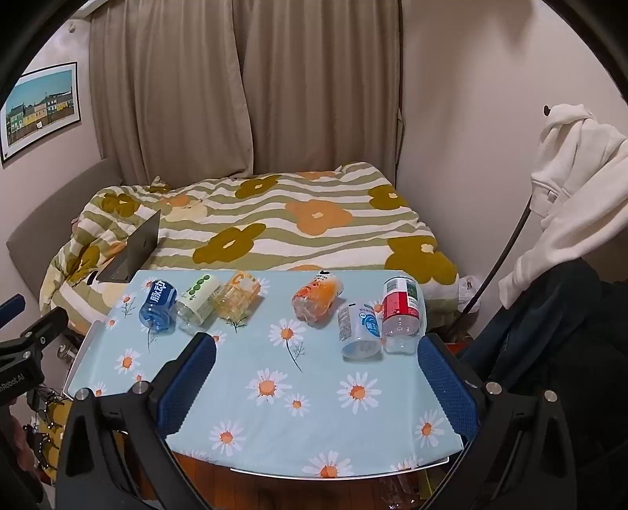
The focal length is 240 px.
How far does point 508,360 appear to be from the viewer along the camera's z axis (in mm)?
297

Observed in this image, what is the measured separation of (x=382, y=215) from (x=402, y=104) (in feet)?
2.894

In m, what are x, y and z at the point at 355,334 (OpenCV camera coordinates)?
(0.058, 0.098, 0.336)

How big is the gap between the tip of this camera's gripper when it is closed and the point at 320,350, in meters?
0.270

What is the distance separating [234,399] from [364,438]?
0.647 ft

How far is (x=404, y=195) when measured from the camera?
1.453 meters

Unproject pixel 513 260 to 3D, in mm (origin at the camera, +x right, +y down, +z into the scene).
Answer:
(663, -23, 606)

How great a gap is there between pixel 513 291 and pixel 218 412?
484 mm

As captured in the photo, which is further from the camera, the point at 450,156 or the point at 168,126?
the point at 168,126

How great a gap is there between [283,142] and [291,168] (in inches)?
7.83

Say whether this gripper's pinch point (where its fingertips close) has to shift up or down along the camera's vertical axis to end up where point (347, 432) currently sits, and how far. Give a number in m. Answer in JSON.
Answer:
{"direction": "down", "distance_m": 0.191}

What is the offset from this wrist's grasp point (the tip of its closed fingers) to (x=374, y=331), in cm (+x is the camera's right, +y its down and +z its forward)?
(8.7, 5.9, 21.2)

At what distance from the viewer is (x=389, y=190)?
3.924 ft

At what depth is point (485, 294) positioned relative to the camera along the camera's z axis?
0.758m

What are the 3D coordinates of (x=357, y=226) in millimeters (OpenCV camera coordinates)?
(176, -170, 987)

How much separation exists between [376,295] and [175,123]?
1.682m

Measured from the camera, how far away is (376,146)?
147.7 cm

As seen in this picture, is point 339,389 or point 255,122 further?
point 255,122

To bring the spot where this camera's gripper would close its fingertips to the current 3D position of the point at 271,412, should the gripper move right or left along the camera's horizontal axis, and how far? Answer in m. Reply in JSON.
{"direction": "left", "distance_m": 0.065}

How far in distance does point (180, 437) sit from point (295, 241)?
0.752 metres

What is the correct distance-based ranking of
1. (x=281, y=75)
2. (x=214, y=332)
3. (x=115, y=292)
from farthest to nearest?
(x=281, y=75) → (x=115, y=292) → (x=214, y=332)

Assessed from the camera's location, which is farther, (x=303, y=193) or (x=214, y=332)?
(x=303, y=193)

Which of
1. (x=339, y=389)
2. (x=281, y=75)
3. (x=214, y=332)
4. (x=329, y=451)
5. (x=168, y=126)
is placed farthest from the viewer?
(x=168, y=126)

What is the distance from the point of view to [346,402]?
30.9cm

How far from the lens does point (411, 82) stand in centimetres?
104.7

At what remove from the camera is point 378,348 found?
0.344 meters

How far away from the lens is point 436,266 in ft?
2.081
